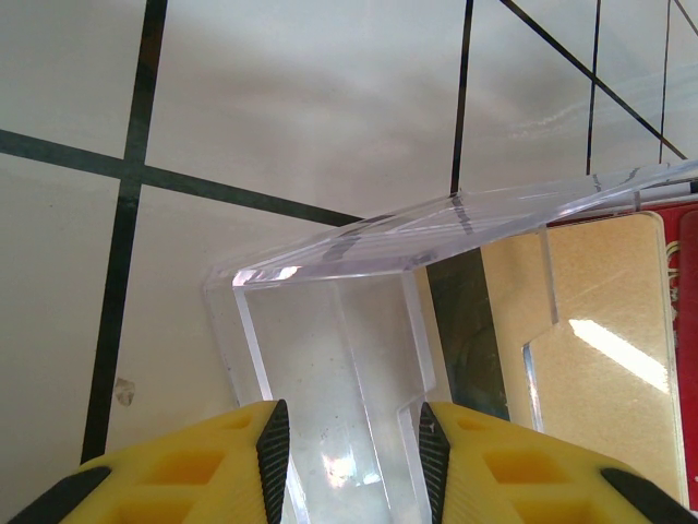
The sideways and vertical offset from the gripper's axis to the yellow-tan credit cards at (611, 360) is fifty-nine millimetres right and nine millimetres up.
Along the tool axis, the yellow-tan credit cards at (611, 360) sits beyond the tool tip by nine millimetres.
